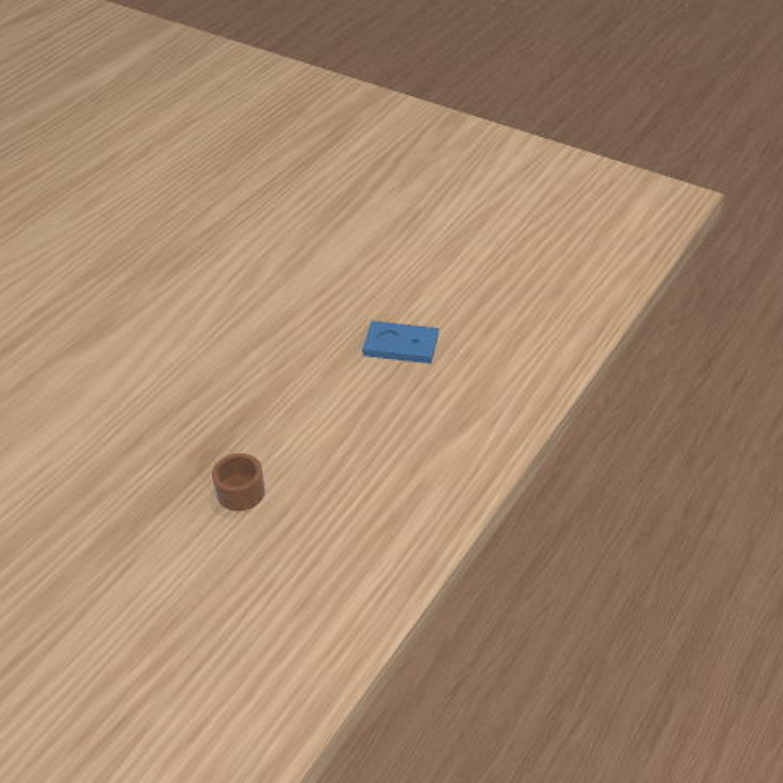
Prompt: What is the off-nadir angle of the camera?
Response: 45°

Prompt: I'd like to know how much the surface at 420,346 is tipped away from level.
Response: 2°

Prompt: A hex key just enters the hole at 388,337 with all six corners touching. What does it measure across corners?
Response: 0.8 inches

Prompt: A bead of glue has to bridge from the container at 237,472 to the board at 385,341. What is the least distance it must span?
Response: 6.6 inches

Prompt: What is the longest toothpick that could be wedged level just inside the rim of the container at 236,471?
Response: 1.2 inches

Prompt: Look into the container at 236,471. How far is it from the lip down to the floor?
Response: 0.8 inches

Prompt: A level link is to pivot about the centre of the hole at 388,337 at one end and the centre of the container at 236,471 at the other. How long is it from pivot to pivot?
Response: 8.3 inches

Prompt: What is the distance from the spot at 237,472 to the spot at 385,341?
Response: 7.8 inches

